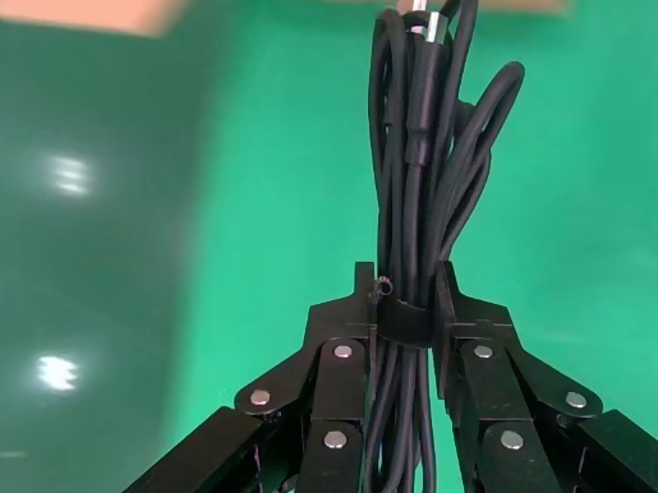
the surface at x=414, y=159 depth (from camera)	14.9 cm
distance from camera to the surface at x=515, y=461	8.5 cm
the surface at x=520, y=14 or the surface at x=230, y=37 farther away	the surface at x=230, y=37
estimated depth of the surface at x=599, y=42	23.6 cm
